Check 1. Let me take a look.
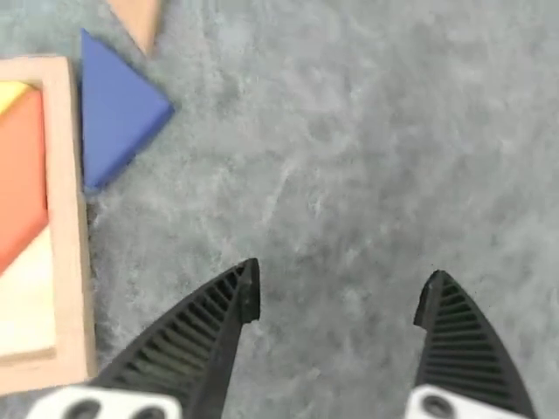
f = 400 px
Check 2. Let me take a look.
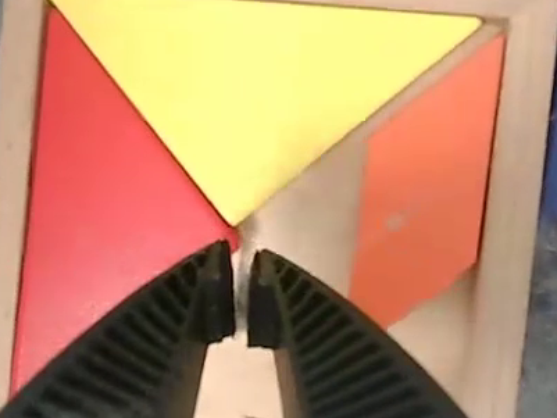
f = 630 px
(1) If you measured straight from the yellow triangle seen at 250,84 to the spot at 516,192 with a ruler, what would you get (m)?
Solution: ~0.061 m
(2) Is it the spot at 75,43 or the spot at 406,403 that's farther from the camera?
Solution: The spot at 75,43
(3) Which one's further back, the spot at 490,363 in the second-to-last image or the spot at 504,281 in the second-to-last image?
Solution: The spot at 504,281 in the second-to-last image
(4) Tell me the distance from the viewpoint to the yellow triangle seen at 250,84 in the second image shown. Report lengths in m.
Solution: ~0.138 m
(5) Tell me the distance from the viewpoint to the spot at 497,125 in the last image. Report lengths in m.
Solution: ~0.134 m
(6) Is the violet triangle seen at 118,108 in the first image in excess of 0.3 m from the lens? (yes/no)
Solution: No
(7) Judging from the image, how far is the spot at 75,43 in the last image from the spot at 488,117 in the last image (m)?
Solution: ~0.093 m
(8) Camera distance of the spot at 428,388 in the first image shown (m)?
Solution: ~0.074 m
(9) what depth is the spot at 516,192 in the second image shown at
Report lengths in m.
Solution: ~0.135 m
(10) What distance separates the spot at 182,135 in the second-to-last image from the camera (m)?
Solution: ~0.164 m
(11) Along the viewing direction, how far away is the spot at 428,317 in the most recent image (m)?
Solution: ~0.143 m
